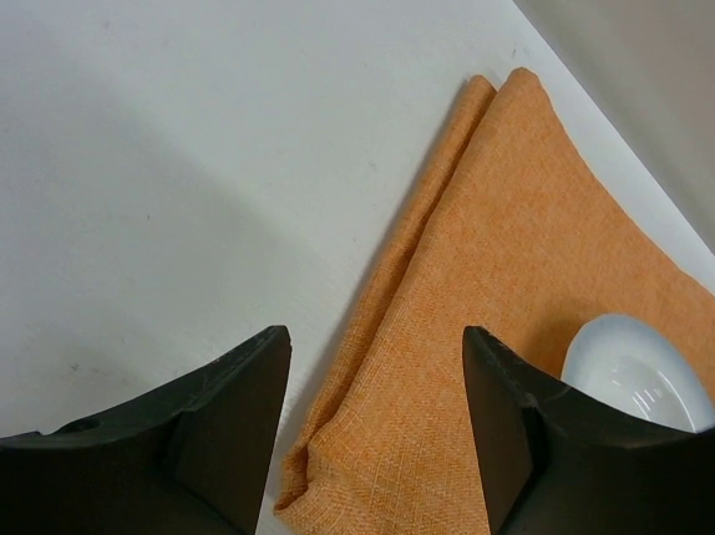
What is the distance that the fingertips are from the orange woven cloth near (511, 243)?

Estimated at 0.220 m.

